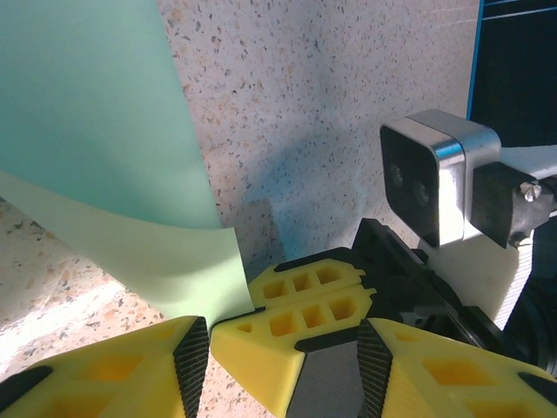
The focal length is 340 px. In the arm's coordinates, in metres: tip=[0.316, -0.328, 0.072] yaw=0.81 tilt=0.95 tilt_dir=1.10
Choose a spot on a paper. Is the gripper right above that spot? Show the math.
Paper: pixel (186, 272)
Spot straight below the gripper: (170, 281)
Error right in the picture ~ 0.006 m
Error up in the picture ~ 0.003 m
Picture right, in the arm's axes = (cos(yaw), sin(yaw)) = (cos(0.81), sin(0.81)) = (0.689, 0.724)
Picture up, in the arm's axes = (-sin(yaw), cos(yaw)) = (-0.724, 0.689)
Move = error right * picture right + error up * picture up = 0.006 * (0.689, 0.724) + 0.003 * (-0.724, 0.689) = (0.002, 0.006) m
New position = tip + move = (0.316, -0.328) + (0.002, 0.006) = (0.318, -0.322) m
Distance to move = sqrt(0.002**2 + 0.006**2) = 0.006 m
Lined up (within 0.02 m)? 0.006 < 0.02, so yes
